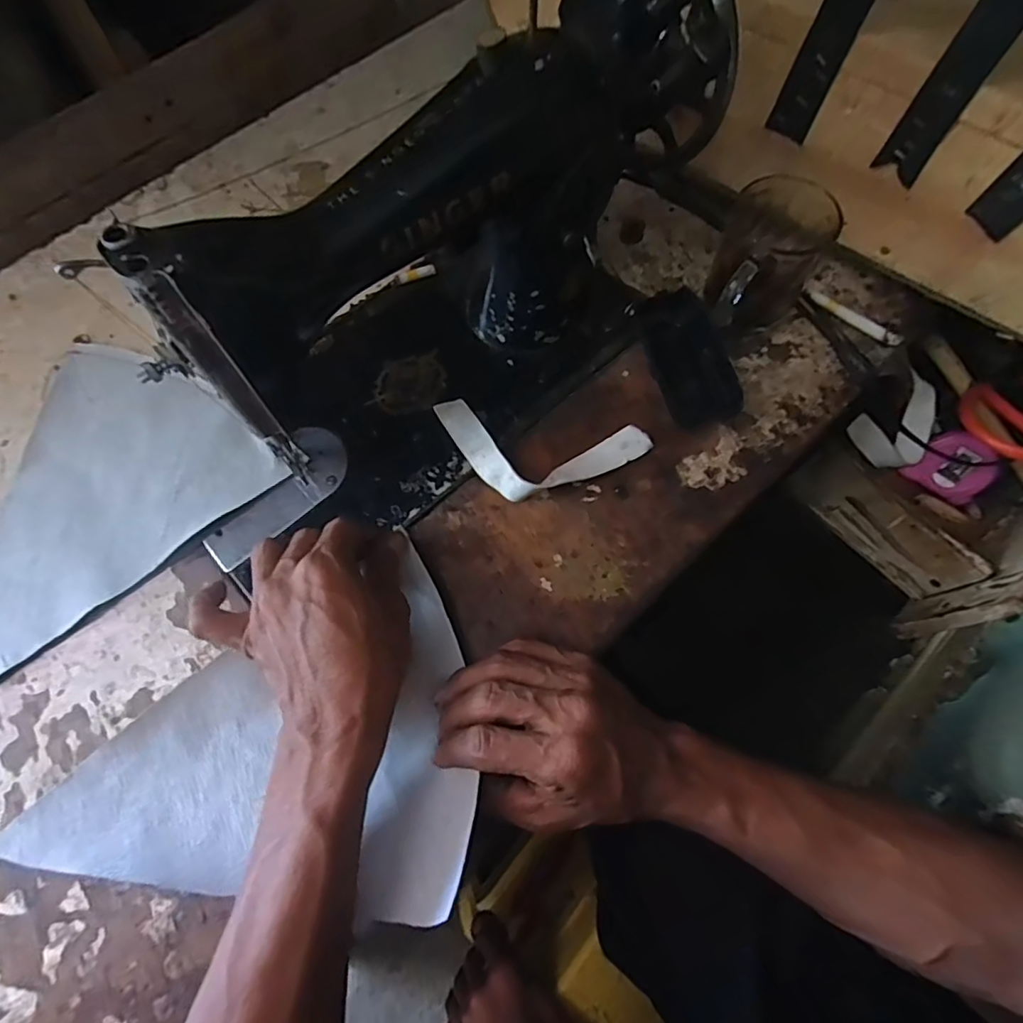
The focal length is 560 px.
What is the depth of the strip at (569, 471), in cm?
40.1
